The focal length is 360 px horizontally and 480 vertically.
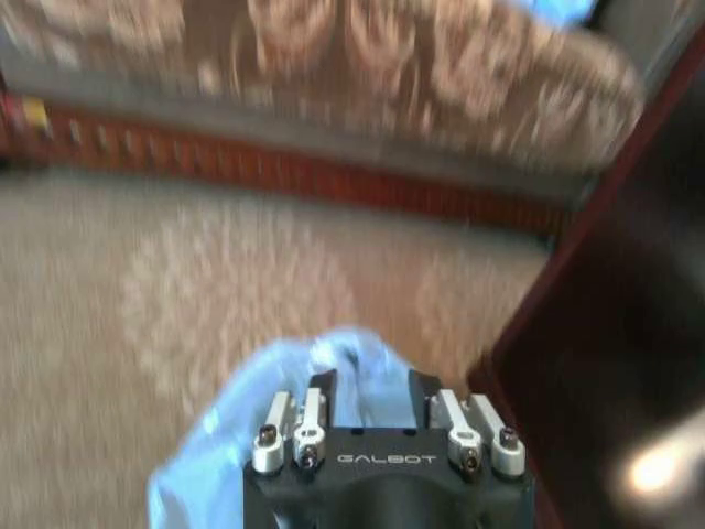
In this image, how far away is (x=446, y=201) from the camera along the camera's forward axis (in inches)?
37.33

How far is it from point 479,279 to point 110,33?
843 millimetres

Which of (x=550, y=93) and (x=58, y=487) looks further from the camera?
(x=550, y=93)

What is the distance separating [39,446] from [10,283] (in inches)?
8.71

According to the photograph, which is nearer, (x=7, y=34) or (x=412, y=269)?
(x=7, y=34)

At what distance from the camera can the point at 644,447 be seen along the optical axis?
1.533ft

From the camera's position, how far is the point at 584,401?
54.0cm

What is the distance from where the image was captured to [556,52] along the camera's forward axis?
0.721 metres

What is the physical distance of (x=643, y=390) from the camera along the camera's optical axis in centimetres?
47.4

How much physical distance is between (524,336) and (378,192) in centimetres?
42.0

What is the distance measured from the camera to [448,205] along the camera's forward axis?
95.7cm

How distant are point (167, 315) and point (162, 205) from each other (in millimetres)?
212

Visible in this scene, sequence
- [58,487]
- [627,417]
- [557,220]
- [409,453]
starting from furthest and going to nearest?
[557,220]
[627,417]
[58,487]
[409,453]

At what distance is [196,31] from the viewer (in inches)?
20.89

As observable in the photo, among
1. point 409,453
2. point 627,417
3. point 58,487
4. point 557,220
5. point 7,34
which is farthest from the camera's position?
point 557,220

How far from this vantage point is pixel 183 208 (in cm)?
73.8

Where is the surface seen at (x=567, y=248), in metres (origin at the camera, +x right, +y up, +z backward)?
(0.335, 0.022, -0.570)

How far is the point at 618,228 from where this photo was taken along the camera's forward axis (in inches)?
20.05

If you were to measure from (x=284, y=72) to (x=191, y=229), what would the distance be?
0.305 metres

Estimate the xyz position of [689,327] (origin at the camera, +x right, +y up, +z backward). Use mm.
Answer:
(407, -57, -439)

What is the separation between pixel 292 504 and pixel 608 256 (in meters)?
0.567

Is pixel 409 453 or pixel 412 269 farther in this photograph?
pixel 412 269

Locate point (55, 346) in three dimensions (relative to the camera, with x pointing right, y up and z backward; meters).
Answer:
(-0.443, -0.088, -0.519)
